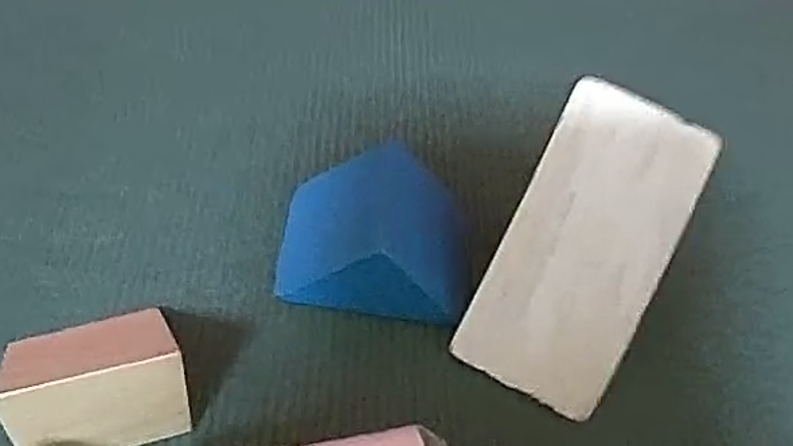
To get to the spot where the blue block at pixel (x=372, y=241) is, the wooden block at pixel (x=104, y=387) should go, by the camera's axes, 4.4 cm right, 2.4 cm up and 2.2 cm forward.
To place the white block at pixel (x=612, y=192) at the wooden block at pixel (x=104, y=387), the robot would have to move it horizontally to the left in the image.
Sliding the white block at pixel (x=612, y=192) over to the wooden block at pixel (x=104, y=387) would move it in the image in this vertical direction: down.
